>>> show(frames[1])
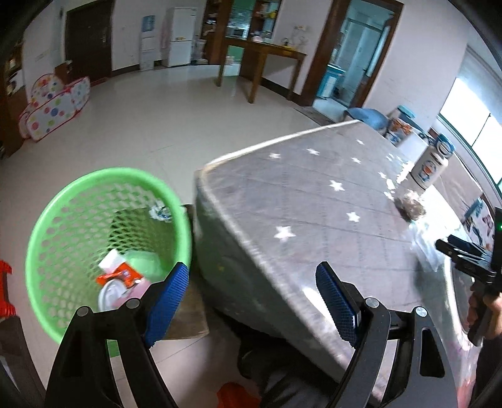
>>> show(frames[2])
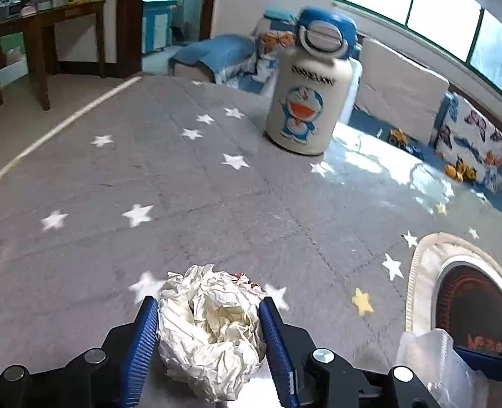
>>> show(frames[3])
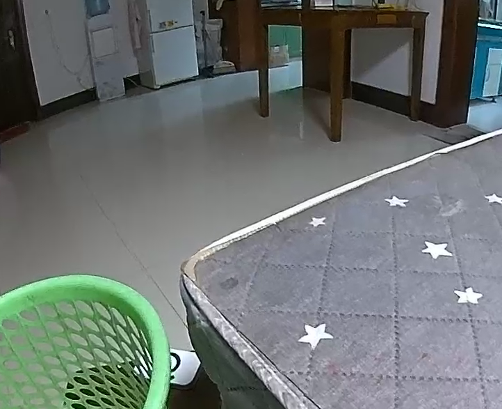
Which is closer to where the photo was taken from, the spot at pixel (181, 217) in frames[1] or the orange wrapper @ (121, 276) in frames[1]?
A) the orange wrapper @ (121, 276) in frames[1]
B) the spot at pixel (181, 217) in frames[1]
B
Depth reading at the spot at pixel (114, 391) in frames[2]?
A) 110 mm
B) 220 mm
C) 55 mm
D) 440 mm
C
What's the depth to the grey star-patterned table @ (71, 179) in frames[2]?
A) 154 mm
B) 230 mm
B
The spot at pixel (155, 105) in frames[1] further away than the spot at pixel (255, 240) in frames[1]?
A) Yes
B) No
A
